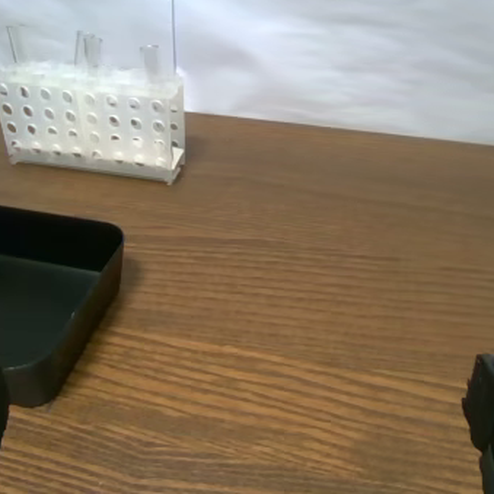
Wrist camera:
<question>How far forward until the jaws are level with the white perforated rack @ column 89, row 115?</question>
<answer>~349 millimetres</answer>
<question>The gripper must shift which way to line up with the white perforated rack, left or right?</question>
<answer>left</answer>
